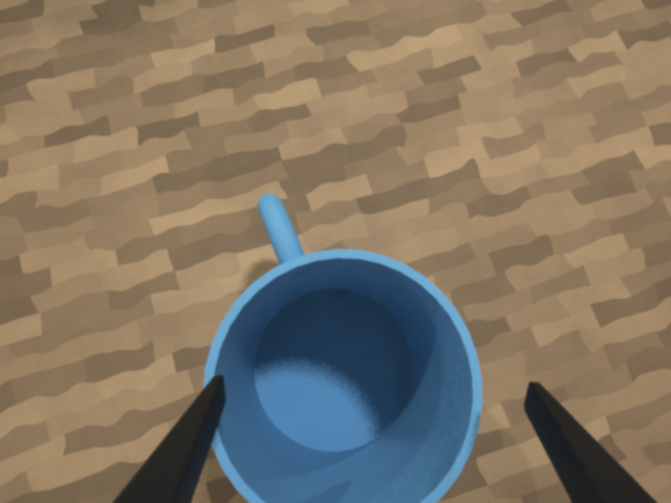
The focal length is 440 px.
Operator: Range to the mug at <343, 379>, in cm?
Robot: I'd say 22.6 cm.
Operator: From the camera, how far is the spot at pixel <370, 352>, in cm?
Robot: Close to 22.9 cm.
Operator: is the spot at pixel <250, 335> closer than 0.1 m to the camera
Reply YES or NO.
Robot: NO
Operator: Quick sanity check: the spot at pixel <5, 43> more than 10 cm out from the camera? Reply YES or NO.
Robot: YES
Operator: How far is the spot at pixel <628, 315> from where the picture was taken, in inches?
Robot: It's 9.5 in away.
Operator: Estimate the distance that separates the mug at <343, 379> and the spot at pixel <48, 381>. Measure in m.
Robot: 0.149 m
